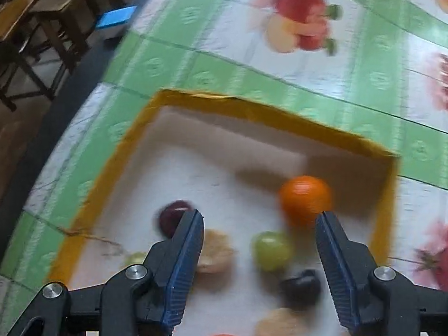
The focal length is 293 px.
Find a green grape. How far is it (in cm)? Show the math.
Pixel: (272, 250)
Edge pixels: (252, 252), (294, 252)
Size in pixels = 294 - 252 = 42 px
True size ~ 2.7 cm
Distance from the camera = focal length * true size / size in pixels = 293 * 2.7 / 42 = 18.8 cm
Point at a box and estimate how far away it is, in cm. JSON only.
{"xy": [262, 110], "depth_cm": 19.7}
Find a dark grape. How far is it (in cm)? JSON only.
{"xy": [300, 287], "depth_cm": 16.5}
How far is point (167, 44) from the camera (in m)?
0.259
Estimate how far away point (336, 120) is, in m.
0.247
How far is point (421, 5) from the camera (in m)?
0.322
